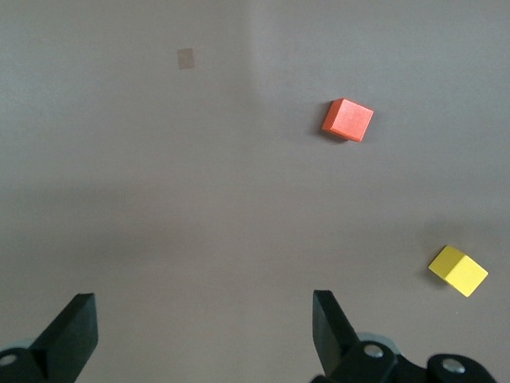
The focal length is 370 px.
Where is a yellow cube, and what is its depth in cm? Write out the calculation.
Location: (455, 266)
Endpoints: (449, 282), (468, 257)
Apparent size = sqrt((468 - 449)^2 + (282 - 257)^2) = 31 px
Actual size: about 4.9 cm
Depth = focal length * actual size / apparent size = 370 * 4.9 / 31 = 58.5 cm
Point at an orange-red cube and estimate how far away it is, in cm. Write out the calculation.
Location: (347, 119)
Endpoints: (328, 111), (366, 127)
Apparent size = sqrt((366 - 328)^2 + (127 - 111)^2) = 41 px
Actual size: about 5.8 cm
Depth = focal length * actual size / apparent size = 370 * 5.8 / 41 = 52.3 cm
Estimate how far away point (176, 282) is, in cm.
58.9
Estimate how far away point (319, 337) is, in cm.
13.9
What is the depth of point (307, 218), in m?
0.585
